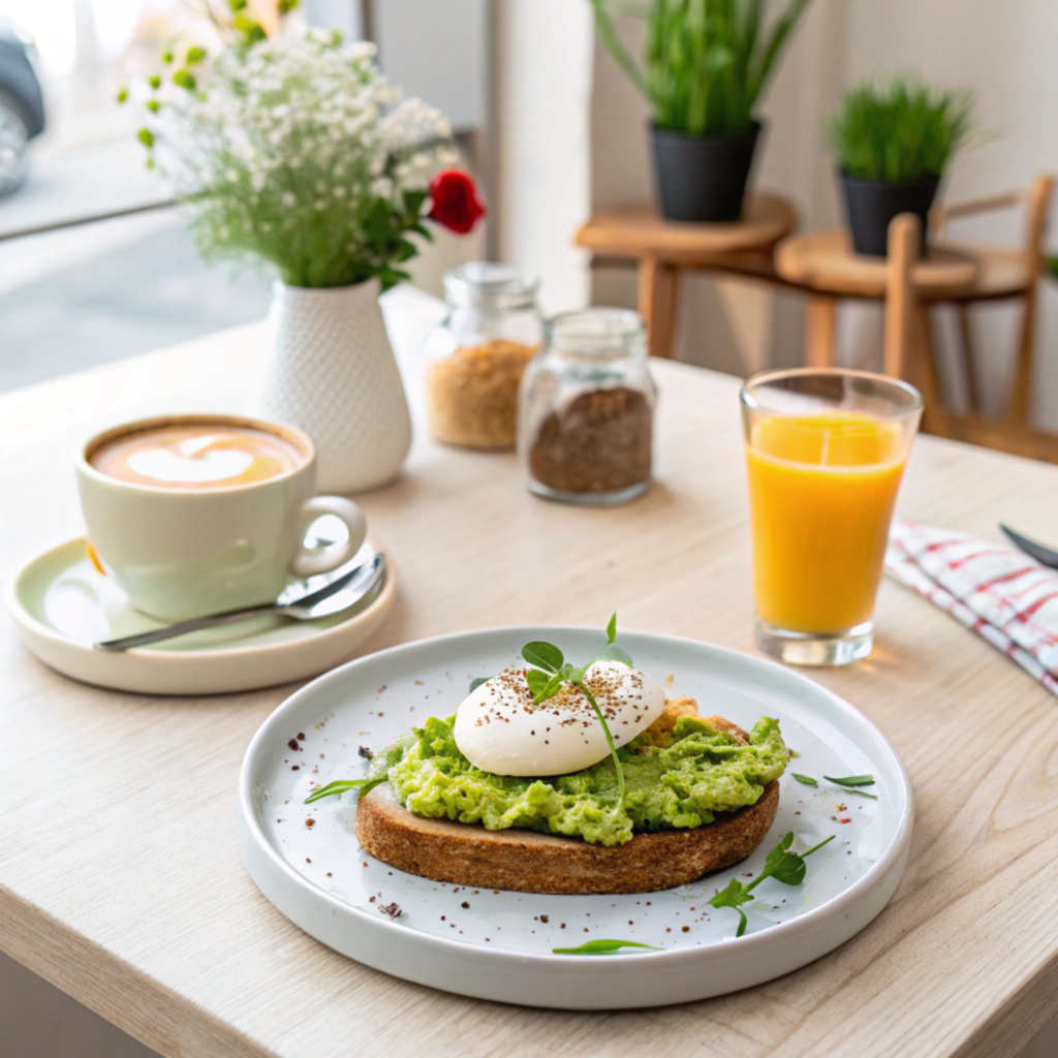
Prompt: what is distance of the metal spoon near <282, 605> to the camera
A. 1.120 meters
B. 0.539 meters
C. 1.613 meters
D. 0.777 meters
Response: D

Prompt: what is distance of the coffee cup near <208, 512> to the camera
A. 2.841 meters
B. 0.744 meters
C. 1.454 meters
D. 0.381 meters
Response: B

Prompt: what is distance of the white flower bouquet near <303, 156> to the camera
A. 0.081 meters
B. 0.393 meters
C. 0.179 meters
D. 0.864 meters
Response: D

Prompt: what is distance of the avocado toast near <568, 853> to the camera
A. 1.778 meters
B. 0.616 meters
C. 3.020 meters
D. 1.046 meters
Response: B

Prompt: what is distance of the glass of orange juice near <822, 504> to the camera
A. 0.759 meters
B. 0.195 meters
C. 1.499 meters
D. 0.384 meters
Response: A

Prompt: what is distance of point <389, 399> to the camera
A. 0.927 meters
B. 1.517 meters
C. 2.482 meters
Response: A

